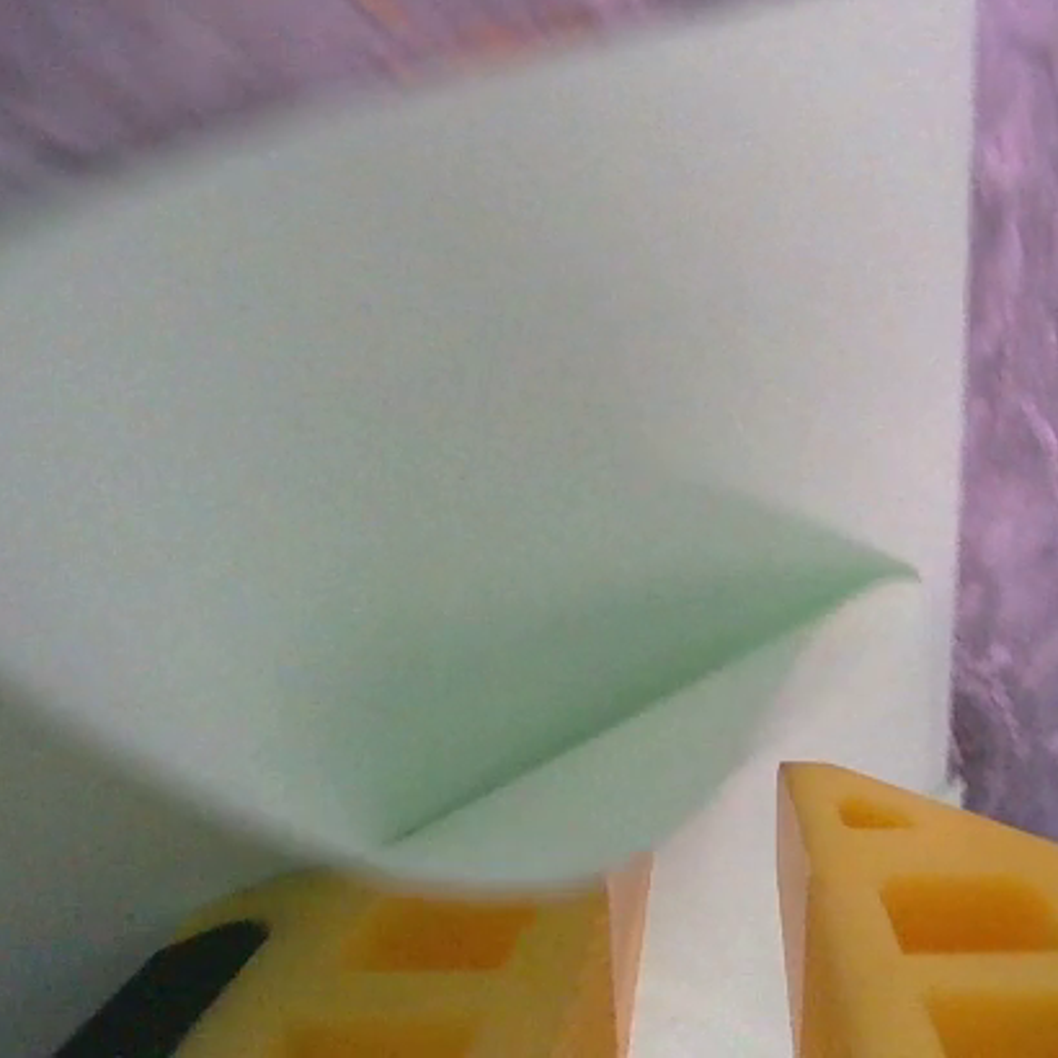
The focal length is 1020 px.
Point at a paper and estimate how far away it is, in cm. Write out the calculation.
Position in the image: (403, 470)
Edges: (370, 104), (561, 881)
Size in pixels = sqrt((561 - 370)**2 + (881 - 104)**2) = 800 px
Physical size ~ 5.2 cm
Distance from the camera = focal length * physical size / size in pixels = 1020 * 5.2 / 800 = 6.6 cm
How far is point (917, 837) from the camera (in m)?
0.074
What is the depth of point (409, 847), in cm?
7.4
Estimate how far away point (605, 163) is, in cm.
6.7
